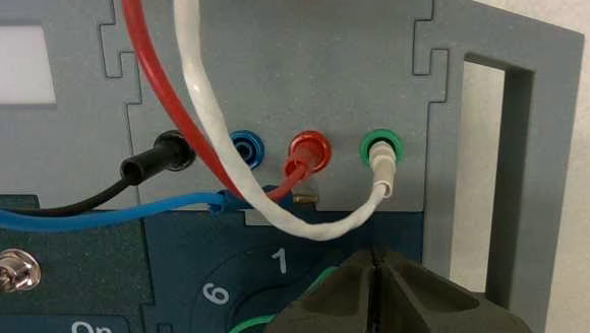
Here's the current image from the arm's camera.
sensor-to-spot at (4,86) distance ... 6.2 inches
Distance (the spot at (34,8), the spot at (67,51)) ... 0.6 inches
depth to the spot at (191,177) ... 6.0 inches
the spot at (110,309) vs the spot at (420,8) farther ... the spot at (110,309)
